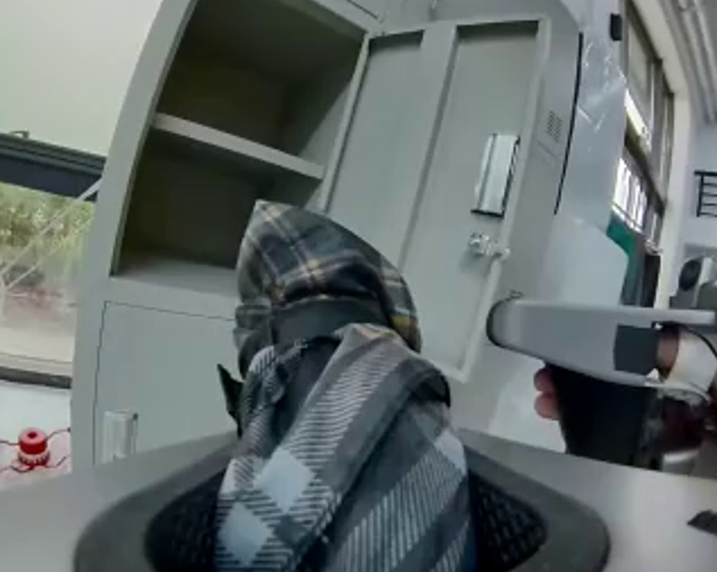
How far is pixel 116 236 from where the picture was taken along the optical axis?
34.0 cm

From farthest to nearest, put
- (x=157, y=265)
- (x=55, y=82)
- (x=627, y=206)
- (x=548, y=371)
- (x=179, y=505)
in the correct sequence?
(x=627, y=206), (x=55, y=82), (x=157, y=265), (x=548, y=371), (x=179, y=505)

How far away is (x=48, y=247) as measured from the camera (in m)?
0.877

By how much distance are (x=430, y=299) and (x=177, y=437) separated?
398 mm

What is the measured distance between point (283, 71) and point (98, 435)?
0.757 m

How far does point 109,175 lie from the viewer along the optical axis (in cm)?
31.8

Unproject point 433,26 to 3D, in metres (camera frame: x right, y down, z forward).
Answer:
(0.103, -0.343, 0.380)

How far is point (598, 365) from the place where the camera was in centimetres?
13.4

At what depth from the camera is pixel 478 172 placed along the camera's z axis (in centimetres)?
36.1

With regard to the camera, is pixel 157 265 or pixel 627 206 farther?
pixel 627 206

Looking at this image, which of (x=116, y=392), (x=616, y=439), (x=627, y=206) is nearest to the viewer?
(x=616, y=439)

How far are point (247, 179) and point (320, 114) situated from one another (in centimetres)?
28.5

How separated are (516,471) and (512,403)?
934 millimetres

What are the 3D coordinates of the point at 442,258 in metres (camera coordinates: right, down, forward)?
(0.095, -0.030, 0.381)

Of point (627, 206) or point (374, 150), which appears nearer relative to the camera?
point (374, 150)

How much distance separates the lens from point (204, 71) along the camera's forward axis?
2.142 feet

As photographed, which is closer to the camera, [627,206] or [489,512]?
[489,512]

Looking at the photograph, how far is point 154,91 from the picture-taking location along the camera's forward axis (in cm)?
32.1

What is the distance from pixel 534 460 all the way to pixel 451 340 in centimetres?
28.2

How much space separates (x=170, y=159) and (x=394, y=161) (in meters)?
0.539

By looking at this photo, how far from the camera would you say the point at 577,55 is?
793mm

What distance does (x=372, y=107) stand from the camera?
448mm

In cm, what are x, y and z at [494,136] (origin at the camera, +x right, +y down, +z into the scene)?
(15.2, -16.4, 34.8)
